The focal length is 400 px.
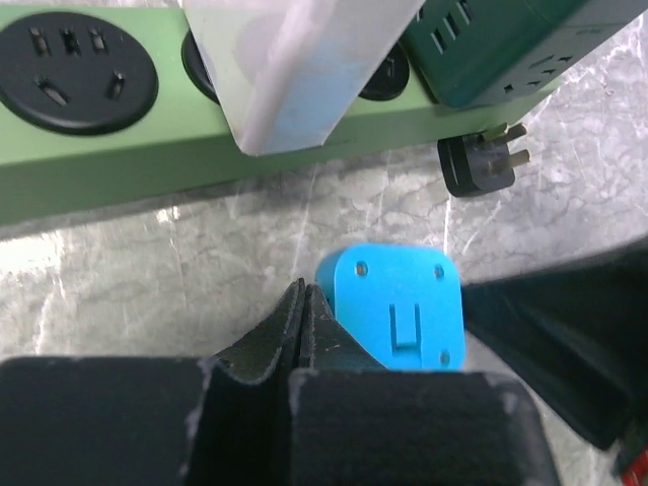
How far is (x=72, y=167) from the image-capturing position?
0.314ft

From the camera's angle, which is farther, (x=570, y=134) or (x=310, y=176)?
(x=570, y=134)

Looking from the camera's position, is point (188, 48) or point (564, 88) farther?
point (564, 88)

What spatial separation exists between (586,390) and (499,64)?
11.7 cm

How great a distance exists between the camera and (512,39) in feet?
0.376

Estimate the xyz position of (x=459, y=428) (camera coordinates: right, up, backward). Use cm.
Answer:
(1.1, -1.4, -3.1)

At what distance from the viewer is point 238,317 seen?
142 mm

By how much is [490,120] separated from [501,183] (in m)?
0.034

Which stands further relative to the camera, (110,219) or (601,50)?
(601,50)

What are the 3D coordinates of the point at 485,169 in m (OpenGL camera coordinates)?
(0.080, 0.036, -0.196)

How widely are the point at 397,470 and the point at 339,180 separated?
151mm

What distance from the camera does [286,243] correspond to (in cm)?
15.6

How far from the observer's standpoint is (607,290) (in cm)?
13.4

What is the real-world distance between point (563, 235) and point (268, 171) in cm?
20.2

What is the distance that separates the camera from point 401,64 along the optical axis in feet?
0.471

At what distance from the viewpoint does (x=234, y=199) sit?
149 millimetres

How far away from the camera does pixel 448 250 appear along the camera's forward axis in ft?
0.648

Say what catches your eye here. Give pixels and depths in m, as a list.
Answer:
- power strip [102, 152]: 0.096 m
- blue plug [396, 320]: 0.153 m
